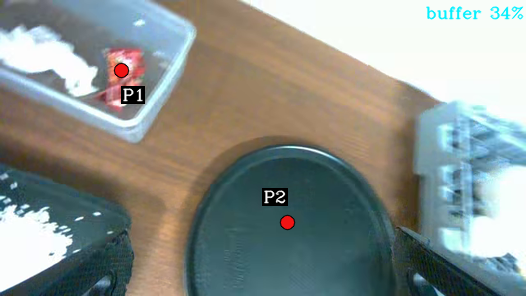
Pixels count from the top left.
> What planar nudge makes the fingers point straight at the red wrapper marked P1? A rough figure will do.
left by 217 millimetres, up by 1 millimetre
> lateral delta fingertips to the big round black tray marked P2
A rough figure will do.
right by 38 millimetres
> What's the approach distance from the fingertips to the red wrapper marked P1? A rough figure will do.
346 millimetres
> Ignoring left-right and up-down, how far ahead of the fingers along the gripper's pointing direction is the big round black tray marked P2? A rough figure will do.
269 millimetres
